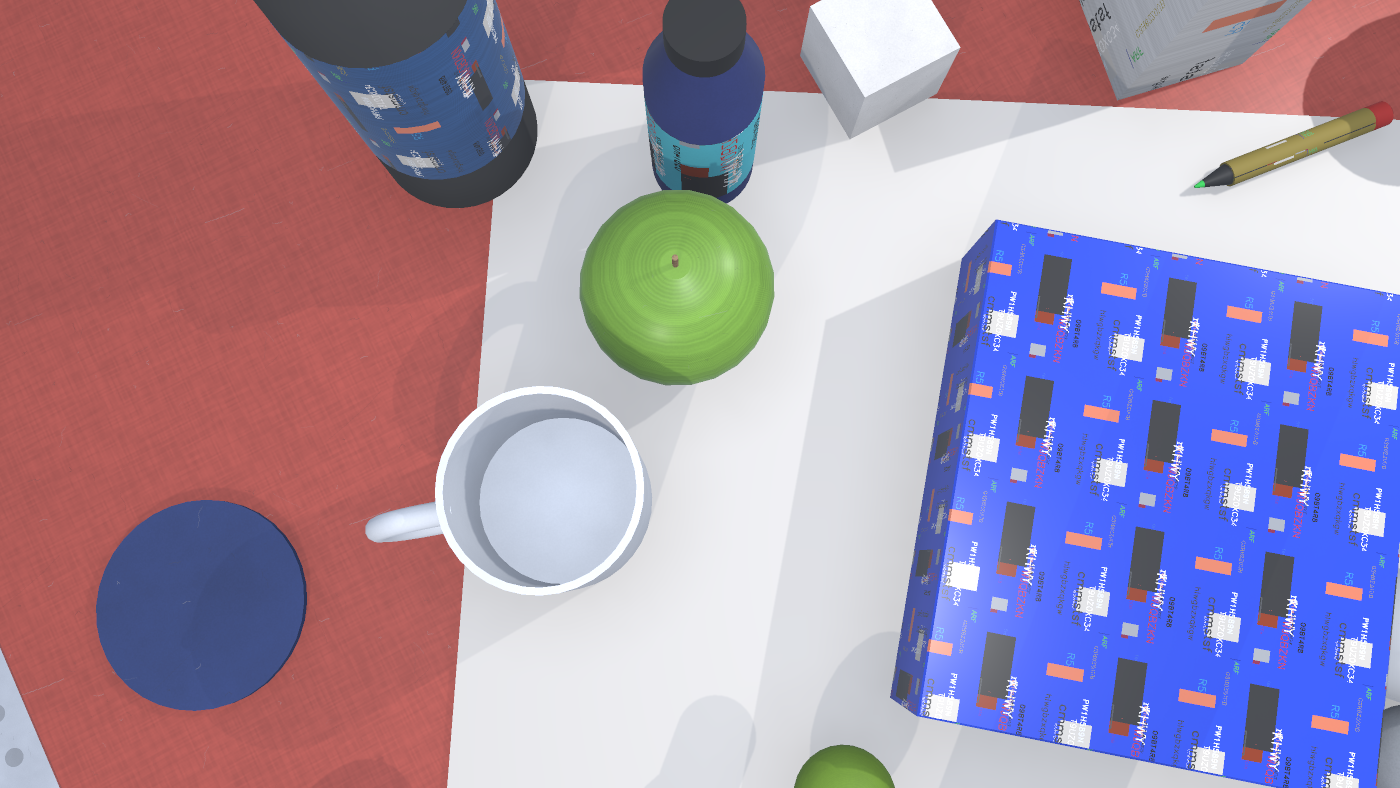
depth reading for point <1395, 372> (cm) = 45.1
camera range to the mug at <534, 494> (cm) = 50.0
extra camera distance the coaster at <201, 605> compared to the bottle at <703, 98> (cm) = 8.0
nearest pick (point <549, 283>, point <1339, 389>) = point <1339, 389>
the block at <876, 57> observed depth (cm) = 48.5
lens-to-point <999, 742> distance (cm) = 48.8
